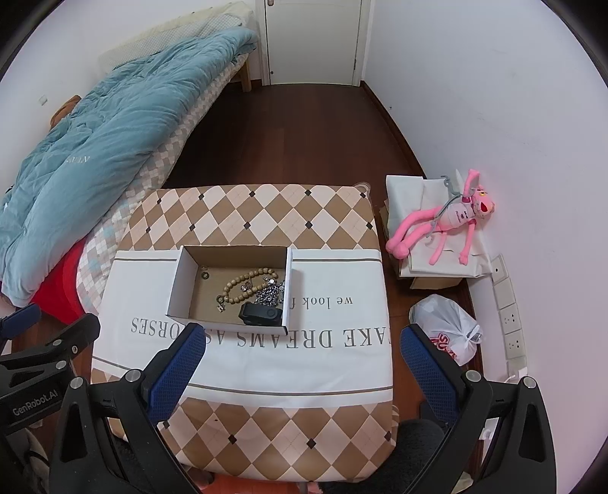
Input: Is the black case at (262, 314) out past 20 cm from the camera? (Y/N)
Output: Y
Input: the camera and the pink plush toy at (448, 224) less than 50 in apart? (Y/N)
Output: Y
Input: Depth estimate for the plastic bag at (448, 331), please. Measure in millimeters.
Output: 616
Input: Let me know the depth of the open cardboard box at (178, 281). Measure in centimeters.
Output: 33.1
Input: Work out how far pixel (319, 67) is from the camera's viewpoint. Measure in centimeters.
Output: 161.8
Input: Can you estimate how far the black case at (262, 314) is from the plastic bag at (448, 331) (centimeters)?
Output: 62.2
